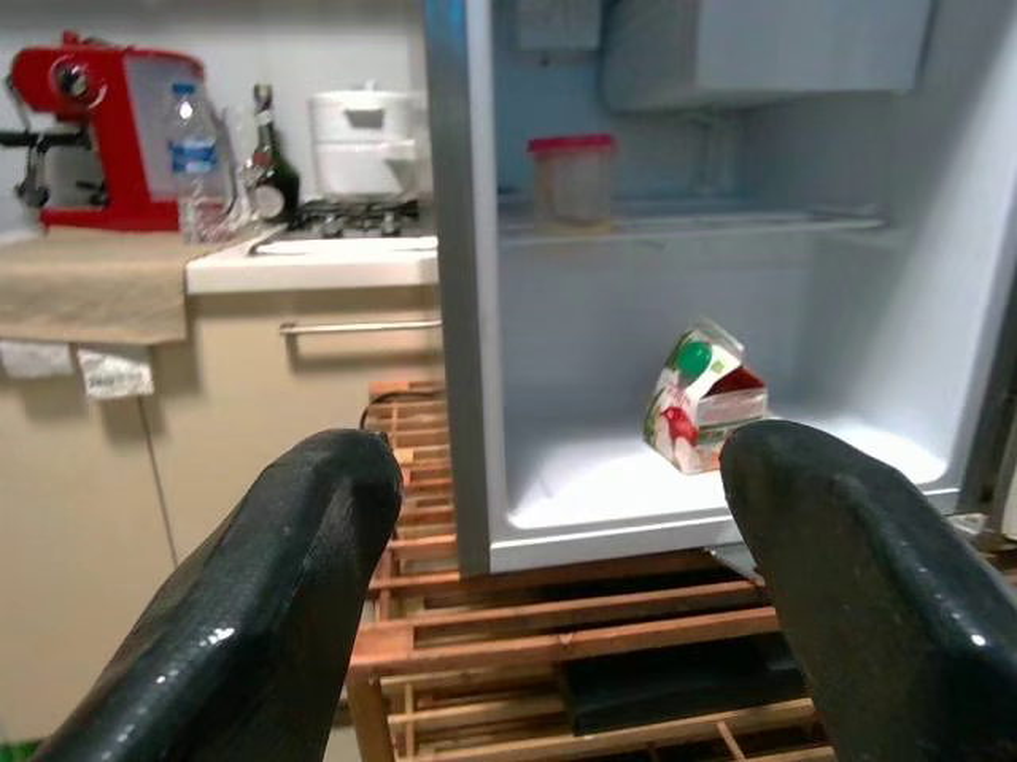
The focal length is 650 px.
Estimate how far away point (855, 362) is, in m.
0.588
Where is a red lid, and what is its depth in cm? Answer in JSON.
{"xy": [572, 143], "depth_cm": 47.3}
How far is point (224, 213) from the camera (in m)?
0.937
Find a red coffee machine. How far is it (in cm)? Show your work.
Pixel: (80, 119)
Edges: (79, 225), (111, 44)
Span in the image = √((111 − 79)² + (225 − 44)²) = 184 px
Real span ≈ 28.0 cm
Distance from the camera = focal length × real span ÷ span in the image = 650 × 28.0 ÷ 184 = 98.9 cm
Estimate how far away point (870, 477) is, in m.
0.074
